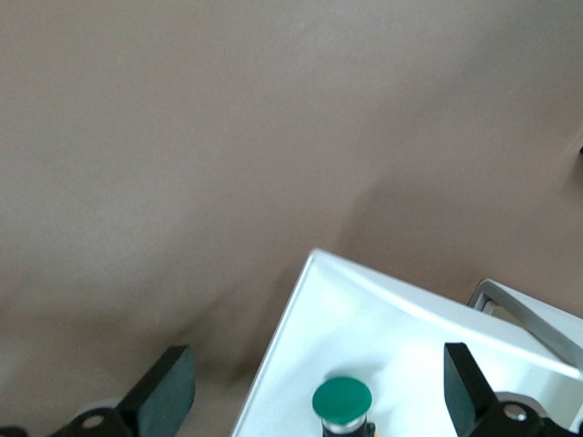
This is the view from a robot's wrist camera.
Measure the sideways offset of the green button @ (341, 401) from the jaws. Best guess: 0.009 meters right.
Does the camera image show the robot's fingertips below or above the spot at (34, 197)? In the camera image, the robot's fingertips are below the spot at (34, 197).
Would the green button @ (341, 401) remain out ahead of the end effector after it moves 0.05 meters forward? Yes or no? yes
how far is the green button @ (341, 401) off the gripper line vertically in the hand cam The green button @ (341, 401) is 0.080 meters down.
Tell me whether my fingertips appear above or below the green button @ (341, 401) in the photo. The fingertips appear above the green button @ (341, 401) in the photo.
